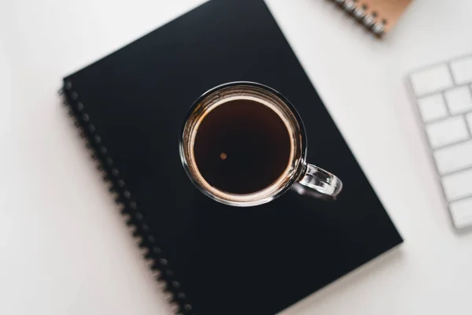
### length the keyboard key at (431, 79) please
2.7cm

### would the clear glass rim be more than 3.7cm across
Yes

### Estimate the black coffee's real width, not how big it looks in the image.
6.2cm

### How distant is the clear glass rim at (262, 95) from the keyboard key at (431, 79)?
12.5cm

